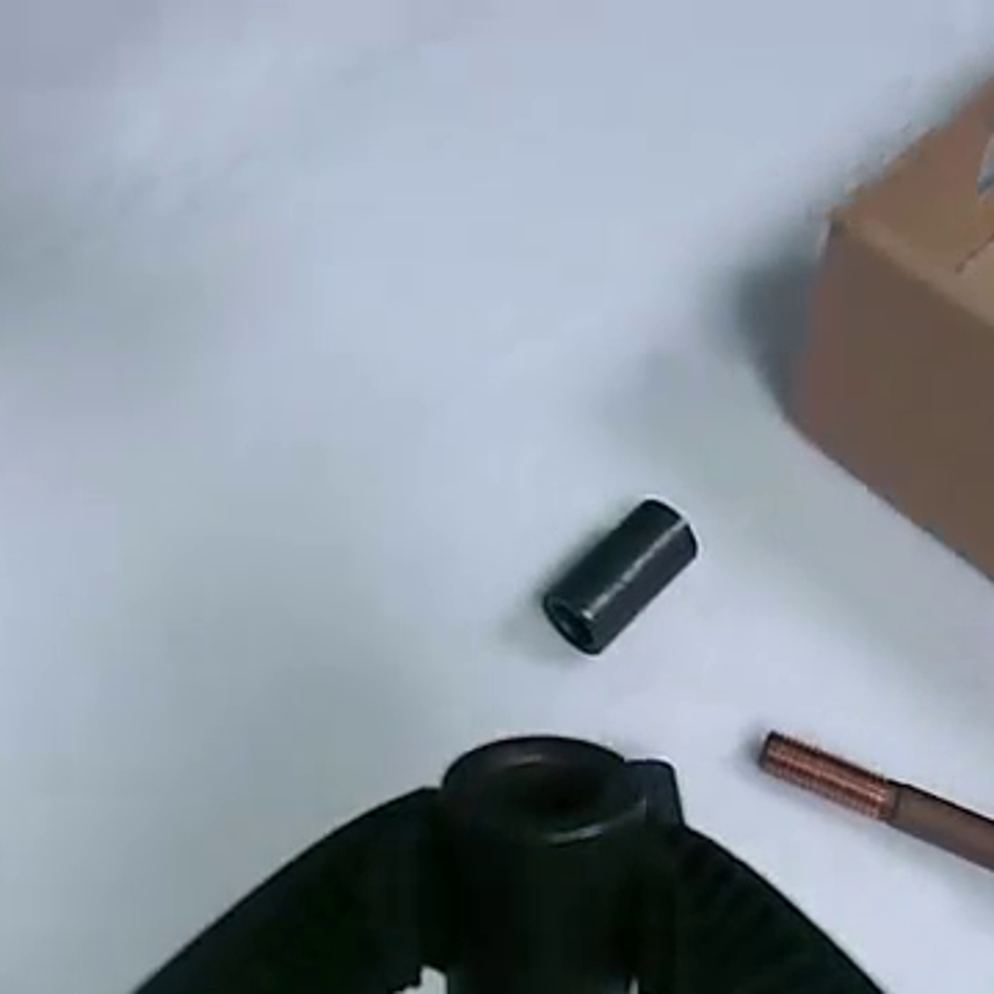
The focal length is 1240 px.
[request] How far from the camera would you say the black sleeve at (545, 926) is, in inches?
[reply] Seen from the camera, the black sleeve at (545, 926) lies at a depth of 4.9 in.
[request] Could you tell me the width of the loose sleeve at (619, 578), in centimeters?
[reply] The real width of the loose sleeve at (619, 578) is roughly 1.7 cm.
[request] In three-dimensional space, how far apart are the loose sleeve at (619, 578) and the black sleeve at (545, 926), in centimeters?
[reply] Straight-line distance, the loose sleeve at (619, 578) to the black sleeve at (545, 926): 14.7 cm.
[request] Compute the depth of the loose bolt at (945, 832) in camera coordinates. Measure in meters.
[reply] The loose bolt at (945, 832) has a depth from the camera of 0.247 m.
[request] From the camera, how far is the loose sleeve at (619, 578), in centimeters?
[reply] The depth of the loose sleeve at (619, 578) is 26.5 cm.
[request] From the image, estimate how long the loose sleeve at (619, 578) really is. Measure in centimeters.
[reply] The actual length of the loose sleeve at (619, 578) is close to 3.7 cm.
